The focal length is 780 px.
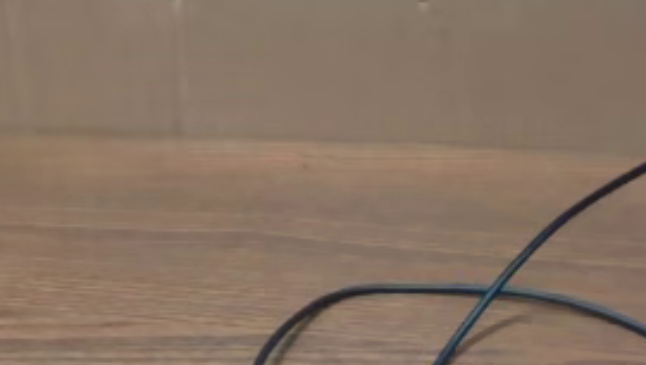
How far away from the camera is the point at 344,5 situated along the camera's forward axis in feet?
1.943

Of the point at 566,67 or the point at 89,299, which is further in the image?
the point at 566,67

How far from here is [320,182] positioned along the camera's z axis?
22.66 inches

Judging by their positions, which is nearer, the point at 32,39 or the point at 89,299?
the point at 89,299

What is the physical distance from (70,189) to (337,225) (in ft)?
0.662

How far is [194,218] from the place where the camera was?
1.723ft

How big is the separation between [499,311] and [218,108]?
302 mm

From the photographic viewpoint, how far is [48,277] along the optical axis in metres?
0.456

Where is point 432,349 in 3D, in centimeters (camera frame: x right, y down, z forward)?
(5.5, 8.5, 40.5)

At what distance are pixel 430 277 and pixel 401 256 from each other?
0.091ft

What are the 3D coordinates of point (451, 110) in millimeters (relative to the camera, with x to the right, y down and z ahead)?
(100, -57, 618)

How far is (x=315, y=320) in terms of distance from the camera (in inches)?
16.75

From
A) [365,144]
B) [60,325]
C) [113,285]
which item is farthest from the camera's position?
[365,144]

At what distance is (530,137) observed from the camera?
0.620 metres

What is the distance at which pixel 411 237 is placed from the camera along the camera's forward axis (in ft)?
1.659

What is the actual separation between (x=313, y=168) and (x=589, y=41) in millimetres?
225

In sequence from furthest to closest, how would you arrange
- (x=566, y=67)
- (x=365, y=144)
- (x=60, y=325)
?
(x=365, y=144), (x=566, y=67), (x=60, y=325)

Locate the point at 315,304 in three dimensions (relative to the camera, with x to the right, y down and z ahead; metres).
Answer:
(-0.005, 0.066, 0.428)

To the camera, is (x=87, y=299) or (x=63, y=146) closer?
(x=87, y=299)

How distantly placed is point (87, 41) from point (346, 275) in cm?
31.3

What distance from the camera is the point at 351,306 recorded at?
0.437 m

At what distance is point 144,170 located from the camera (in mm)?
590

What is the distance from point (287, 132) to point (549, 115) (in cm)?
20.6
